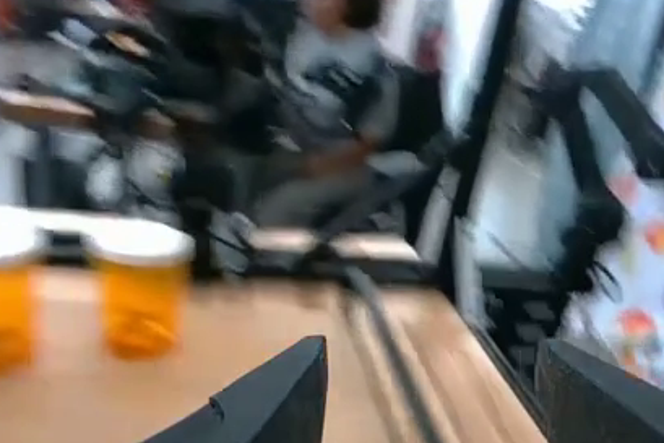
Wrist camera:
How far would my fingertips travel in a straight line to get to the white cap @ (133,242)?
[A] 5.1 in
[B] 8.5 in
B

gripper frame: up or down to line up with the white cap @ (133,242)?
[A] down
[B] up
A

